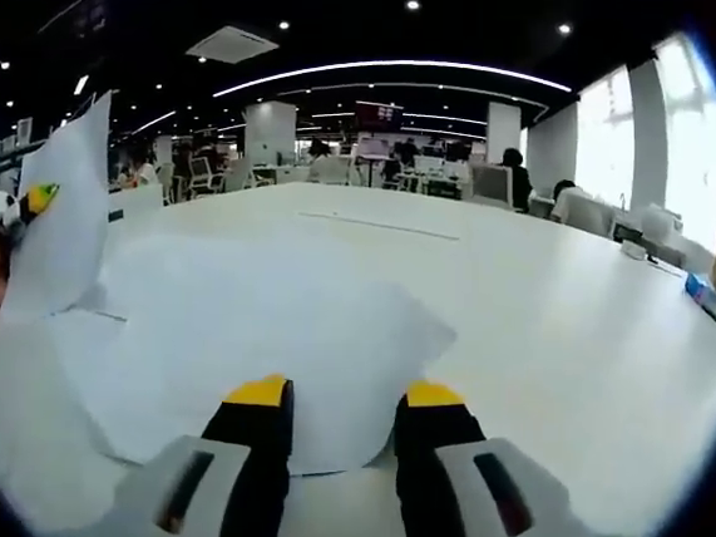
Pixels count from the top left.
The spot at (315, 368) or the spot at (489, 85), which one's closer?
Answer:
spot at (315, 368)
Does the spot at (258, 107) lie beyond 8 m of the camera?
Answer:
no
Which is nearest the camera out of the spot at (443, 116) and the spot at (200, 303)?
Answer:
spot at (200, 303)
